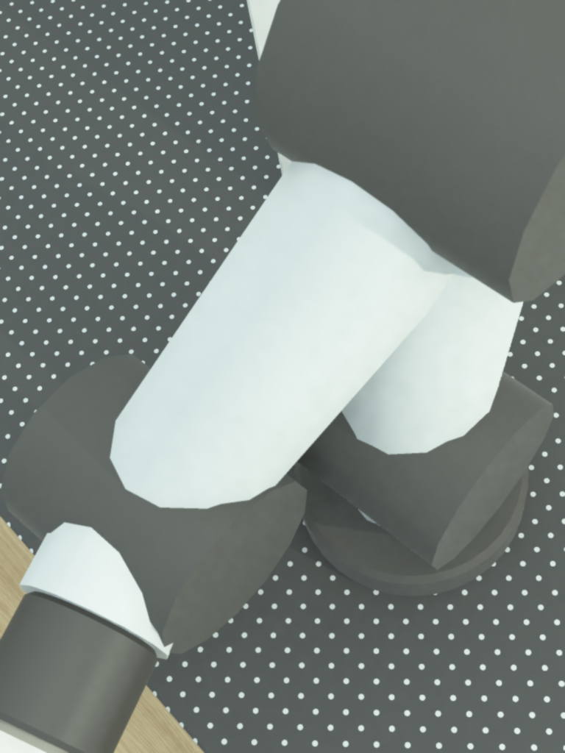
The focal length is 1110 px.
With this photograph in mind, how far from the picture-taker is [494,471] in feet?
1.86

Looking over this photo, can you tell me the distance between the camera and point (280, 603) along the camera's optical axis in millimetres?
684

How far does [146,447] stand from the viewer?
1.698 ft

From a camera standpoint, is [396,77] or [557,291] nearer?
[396,77]

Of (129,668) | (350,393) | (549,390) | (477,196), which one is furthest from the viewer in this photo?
(549,390)

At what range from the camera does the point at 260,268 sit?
1.473 feet

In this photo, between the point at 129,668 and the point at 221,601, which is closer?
the point at 129,668

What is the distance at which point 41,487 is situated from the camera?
0.55 metres

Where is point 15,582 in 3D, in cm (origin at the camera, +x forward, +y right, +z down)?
(154.4, -37.1, 28.6)

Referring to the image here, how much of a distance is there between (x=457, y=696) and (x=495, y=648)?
0.118 ft

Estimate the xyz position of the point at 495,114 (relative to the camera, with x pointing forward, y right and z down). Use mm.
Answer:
(357, 69, -84)

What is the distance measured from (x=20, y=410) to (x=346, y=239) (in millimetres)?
408

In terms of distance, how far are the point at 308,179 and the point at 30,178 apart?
47.7 centimetres

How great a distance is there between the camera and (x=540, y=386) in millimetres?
725

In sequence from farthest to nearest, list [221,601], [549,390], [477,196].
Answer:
[549,390] > [221,601] > [477,196]

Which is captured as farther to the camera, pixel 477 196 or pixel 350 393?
pixel 350 393

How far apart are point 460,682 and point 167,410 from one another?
27.0 centimetres

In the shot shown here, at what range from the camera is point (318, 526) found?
2.184ft

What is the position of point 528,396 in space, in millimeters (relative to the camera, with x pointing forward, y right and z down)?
(579, 128, 11)

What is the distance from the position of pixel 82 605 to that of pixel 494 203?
0.919 ft

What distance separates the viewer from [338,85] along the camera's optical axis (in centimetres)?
38.6

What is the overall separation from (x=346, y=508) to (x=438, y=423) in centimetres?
15.0

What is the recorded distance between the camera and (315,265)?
16.93 inches
